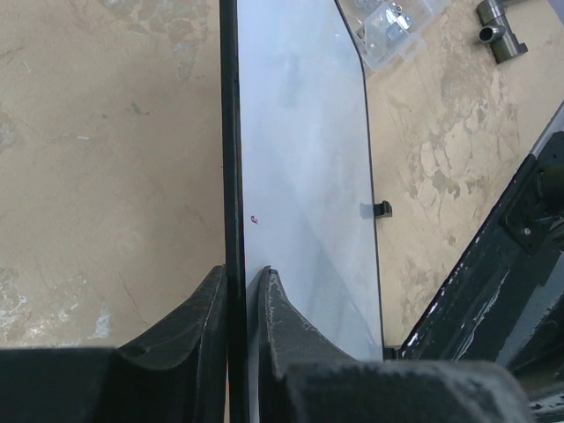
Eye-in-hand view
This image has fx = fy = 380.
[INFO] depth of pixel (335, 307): 23.4 centimeters
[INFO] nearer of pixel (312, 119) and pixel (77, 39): pixel (312, 119)
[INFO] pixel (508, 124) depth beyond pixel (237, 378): 42.7 centimeters
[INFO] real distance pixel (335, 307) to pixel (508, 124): 46.0 centimeters
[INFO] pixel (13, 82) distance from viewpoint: 30.0 centimeters
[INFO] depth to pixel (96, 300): 30.4 centimeters
